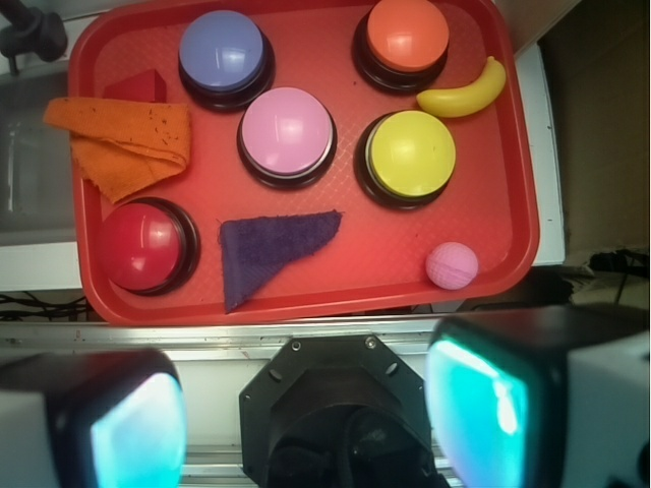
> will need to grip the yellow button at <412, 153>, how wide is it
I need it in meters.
about 0.072 meters
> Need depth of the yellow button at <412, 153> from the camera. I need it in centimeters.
about 26.4 centimeters
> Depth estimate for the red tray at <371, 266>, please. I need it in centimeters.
about 30.5 centimeters
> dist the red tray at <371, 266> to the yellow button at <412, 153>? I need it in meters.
about 0.104 meters
